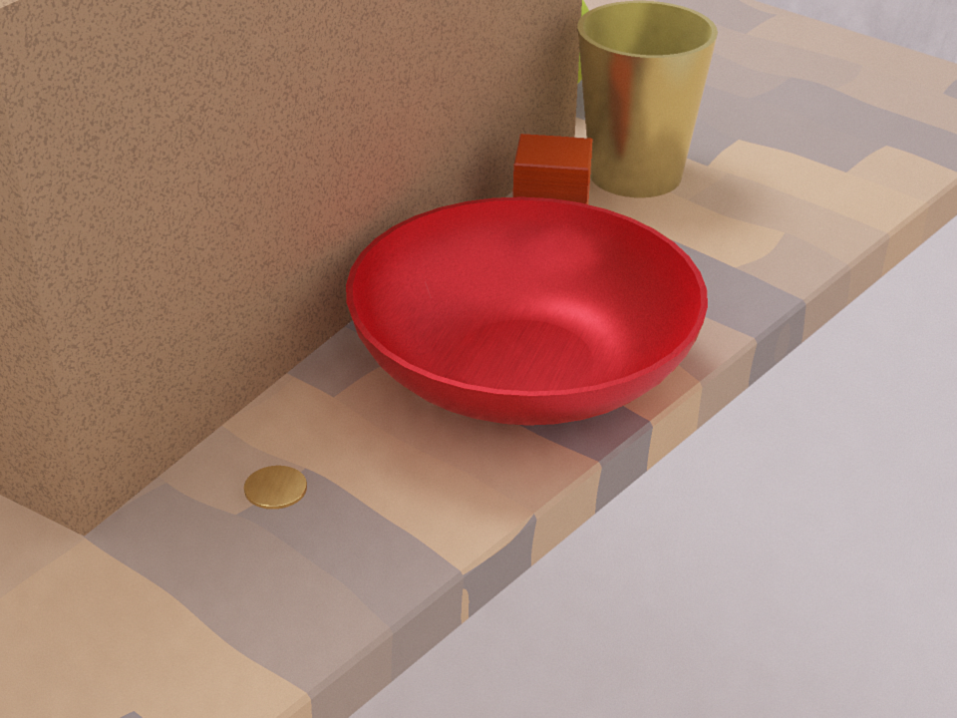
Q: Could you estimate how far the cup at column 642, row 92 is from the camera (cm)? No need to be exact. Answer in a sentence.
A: The distance from the camera to the cup at column 642, row 92 is 79 cm.
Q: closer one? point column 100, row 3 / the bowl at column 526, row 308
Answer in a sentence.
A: Of the bowl at column 526, row 308 and point column 100, row 3, the one nearer the lens is point column 100, row 3.
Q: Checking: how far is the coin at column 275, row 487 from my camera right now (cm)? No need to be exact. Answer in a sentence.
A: The z-distance from the camera to the coin at column 275, row 487 is 63 cm.
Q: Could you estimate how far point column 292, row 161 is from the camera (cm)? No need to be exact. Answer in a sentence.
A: From the lens, point column 292, row 161 is about 65 cm away.
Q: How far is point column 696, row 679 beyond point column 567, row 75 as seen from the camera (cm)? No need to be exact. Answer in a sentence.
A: From the camera, point column 696, row 679 is more distant than point column 567, row 75 by 82 cm.
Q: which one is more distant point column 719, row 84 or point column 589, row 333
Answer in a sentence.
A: Of point column 719, row 84 and point column 589, row 333, the camera is farther from point column 719, row 84.
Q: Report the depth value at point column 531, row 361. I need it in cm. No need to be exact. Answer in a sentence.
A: Seen from the camera, point column 531, row 361 lies at a depth of 71 cm.
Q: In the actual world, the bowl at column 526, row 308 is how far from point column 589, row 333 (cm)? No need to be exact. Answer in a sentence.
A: The distance from the bowl at column 526, row 308 to point column 589, row 333 is 4 cm.
